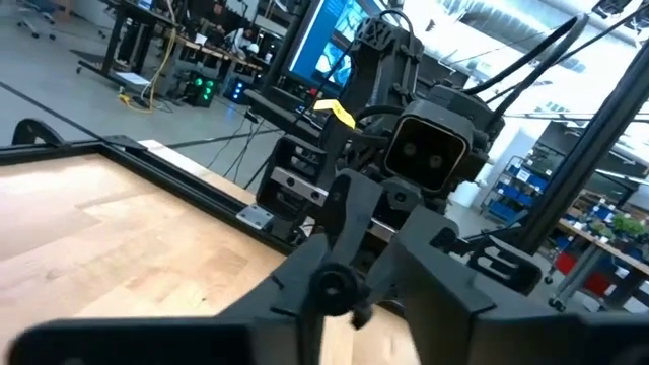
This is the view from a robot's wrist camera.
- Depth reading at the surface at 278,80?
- around 123.1 centimetres
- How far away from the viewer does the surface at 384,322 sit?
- around 54.2 centimetres
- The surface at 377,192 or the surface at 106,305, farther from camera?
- the surface at 106,305
